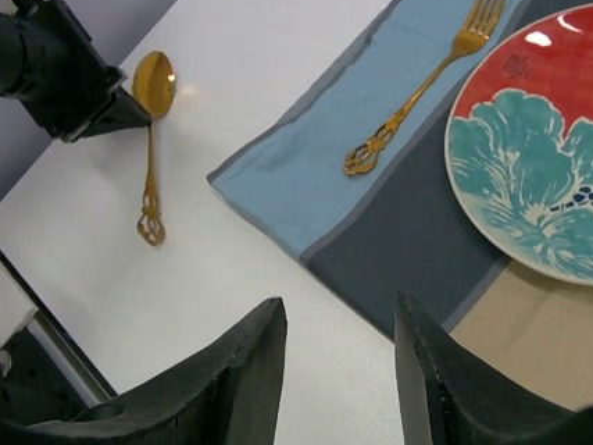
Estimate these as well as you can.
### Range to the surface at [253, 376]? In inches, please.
Estimated at 4.1 inches.

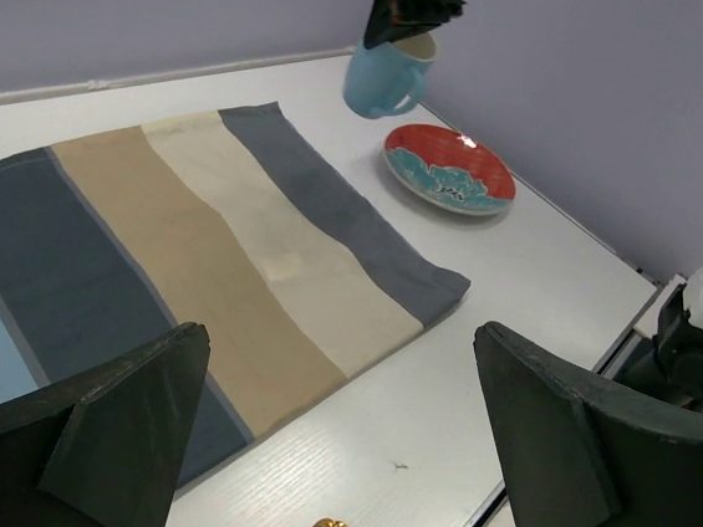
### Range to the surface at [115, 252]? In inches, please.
Estimated at 19.0 inches.

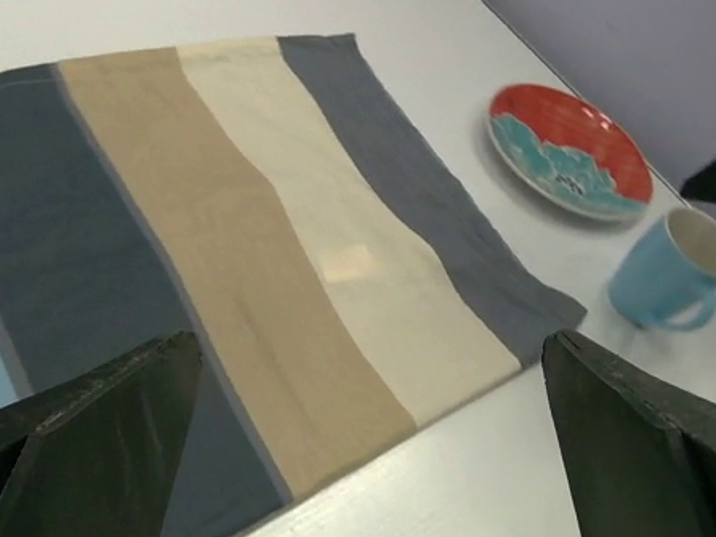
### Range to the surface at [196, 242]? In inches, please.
Estimated at 19.0 inches.

